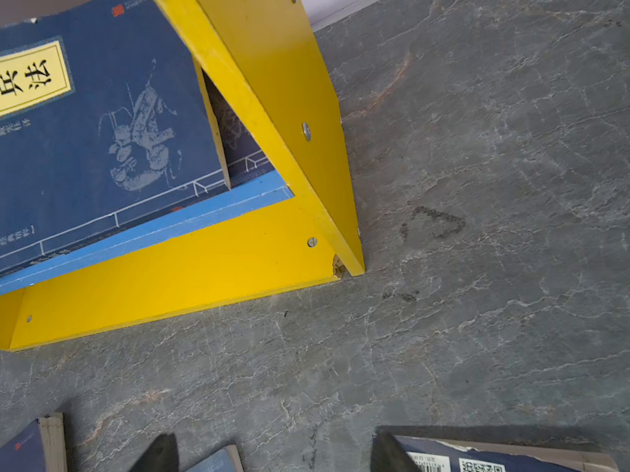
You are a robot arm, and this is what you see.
<question>If an object sitting exactly at the photo's centre swapped places with the navy book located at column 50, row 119, which way would that object move, left or right?</question>
<answer>left</answer>
<question>If you covered the half of the photo that doesn't show the navy book, which half would stay visible, right or left?</question>
<answer>left</answer>
